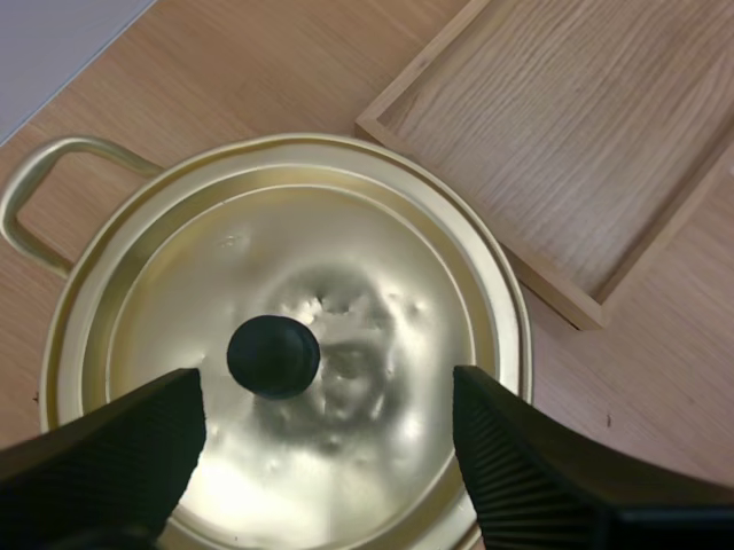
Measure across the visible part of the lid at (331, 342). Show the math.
Actual size ≈ 16.8 cm
Opposite edges: (49, 342), (529, 342)
Size in the image = 529 - 49 = 480 px
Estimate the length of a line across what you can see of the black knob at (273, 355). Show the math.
Actual size ≈ 2.4 cm
Opposite edges: (273, 315), (273, 398)
Size in the image = 398 - 315 = 83 px
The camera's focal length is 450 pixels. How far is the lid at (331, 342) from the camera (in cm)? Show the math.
Depth = focal length * actual size / size in the image = 450 * 16.8 / 480 = 15.8 cm
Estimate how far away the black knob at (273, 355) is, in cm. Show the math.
Depth = focal length * actual size / size in the image = 450 * 2.4 / 83 = 13.0 cm
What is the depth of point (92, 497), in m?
0.074
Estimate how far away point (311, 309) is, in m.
0.158
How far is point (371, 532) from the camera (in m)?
0.148
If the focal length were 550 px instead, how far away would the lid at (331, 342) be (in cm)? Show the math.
Depth = focal length * actual size / size in the image = 550 * 16.8 / 480 = 19.2 cm
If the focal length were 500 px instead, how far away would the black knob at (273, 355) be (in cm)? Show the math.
Depth = focal length * actual size / size in the image = 500 * 2.4 / 83 = 14.5 cm
